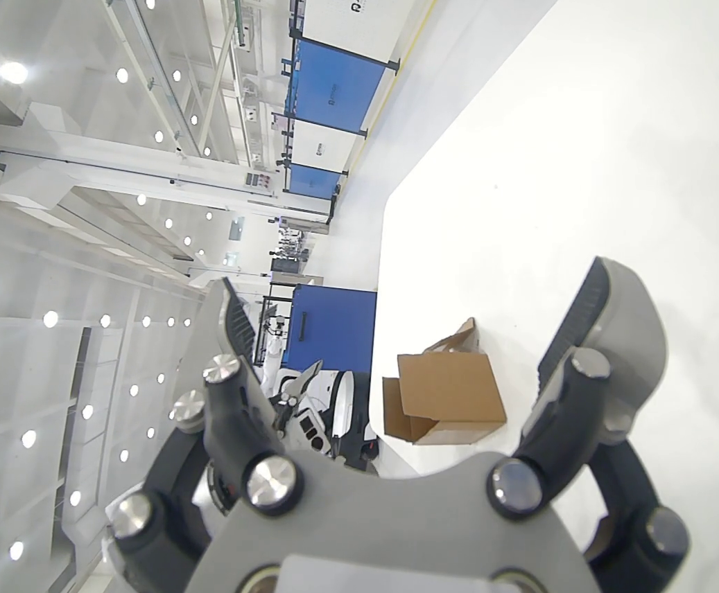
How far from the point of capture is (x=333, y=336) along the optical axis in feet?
5.412

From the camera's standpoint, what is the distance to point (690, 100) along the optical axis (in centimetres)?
19.4

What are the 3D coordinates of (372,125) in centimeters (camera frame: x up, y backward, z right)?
(230.7, -435.6, 21.3)

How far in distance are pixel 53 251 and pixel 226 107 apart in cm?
333.5

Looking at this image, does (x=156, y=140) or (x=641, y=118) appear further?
(x=156, y=140)

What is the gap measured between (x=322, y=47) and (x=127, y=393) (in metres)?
5.948

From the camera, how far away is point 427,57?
108.30 inches

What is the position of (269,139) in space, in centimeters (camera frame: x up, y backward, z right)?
(272.3, -573.6, -153.7)

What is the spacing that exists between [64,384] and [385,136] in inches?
209.85

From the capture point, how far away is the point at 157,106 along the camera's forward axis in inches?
182.89

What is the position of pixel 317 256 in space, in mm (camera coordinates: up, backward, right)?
(686, -5989, -679)

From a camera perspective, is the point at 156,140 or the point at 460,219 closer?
the point at 460,219

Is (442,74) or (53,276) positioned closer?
(442,74)

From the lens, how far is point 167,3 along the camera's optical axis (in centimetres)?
390.0

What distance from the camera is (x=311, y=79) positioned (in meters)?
3.737

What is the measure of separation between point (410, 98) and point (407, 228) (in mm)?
2900

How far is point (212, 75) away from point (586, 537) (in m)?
6.587

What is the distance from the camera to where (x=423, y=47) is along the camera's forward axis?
2919 millimetres

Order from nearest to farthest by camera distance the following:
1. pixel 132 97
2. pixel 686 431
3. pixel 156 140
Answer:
pixel 686 431
pixel 132 97
pixel 156 140

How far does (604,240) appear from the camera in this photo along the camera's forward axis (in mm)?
258

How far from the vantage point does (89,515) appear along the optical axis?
4.985 metres

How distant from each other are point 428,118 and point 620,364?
284.3 cm

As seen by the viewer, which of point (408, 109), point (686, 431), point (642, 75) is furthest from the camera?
point (408, 109)
